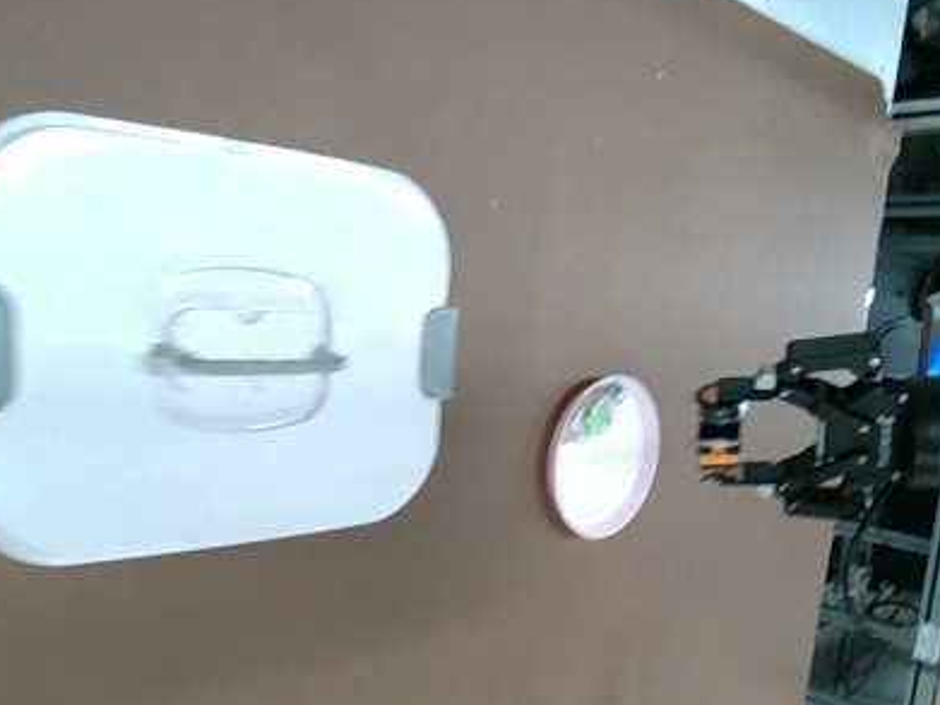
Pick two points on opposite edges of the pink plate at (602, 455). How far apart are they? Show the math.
Real span ≈ 18.3 cm
Edges: (603, 378), (603, 537)
Apparent span = 537 − 378 = 159 px
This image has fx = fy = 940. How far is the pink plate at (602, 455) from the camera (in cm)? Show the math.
Distance from the camera = focal length × real span ÷ apparent span = 940 × 18.3 ÷ 159 = 108.2 cm
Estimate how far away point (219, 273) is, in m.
0.538
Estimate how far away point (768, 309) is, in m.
1.250
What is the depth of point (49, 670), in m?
0.667
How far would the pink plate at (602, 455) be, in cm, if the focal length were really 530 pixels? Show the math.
Distance from the camera = focal length × real span ÷ apparent span = 530 × 18.3 ÷ 159 = 61.0 cm
